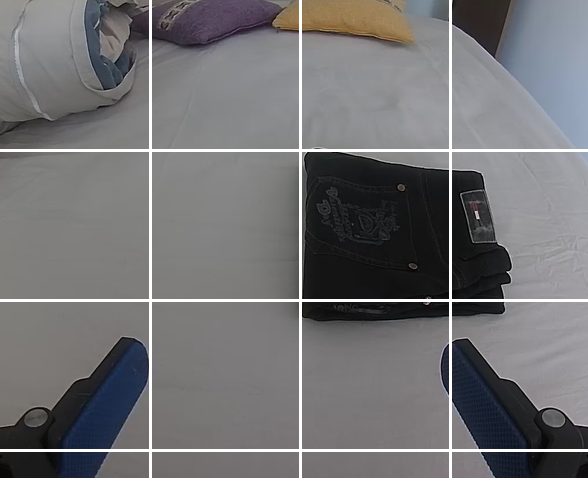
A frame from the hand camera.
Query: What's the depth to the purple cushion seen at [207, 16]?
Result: Roughly 87.4 centimeters.
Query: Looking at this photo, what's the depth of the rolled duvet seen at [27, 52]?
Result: Roughly 42.8 centimeters.
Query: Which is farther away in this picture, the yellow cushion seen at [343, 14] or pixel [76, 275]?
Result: The yellow cushion seen at [343, 14].
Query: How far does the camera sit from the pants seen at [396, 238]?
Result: Roughly 41.1 centimeters.
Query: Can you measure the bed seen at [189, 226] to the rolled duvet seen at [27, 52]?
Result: Roughly 45.9 centimeters.
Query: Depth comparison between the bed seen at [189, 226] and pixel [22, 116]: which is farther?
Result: Pixel [22, 116].
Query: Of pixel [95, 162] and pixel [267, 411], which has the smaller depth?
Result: Pixel [267, 411].
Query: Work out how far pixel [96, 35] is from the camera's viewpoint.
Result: Roughly 47.8 centimeters.
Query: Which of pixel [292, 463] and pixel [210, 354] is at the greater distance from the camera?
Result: Pixel [210, 354].
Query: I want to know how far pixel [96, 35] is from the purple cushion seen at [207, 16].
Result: Roughly 50.4 centimeters.
